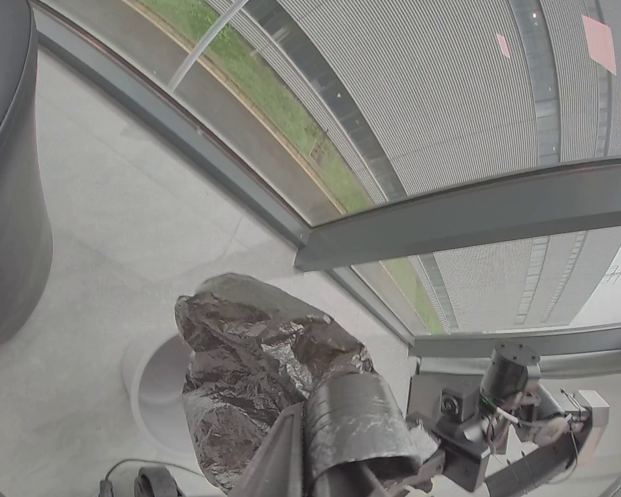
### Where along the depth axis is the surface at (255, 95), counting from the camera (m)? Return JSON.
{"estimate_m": 0.507}

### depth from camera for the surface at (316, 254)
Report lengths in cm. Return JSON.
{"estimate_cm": 79.2}

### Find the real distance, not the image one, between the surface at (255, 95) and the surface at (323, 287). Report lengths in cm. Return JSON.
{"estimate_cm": 70.0}

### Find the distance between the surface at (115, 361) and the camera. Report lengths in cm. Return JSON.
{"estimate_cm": 37.2}

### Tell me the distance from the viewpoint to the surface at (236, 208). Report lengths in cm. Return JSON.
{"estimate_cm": 69.0}

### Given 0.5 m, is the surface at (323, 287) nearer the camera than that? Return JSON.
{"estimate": false}

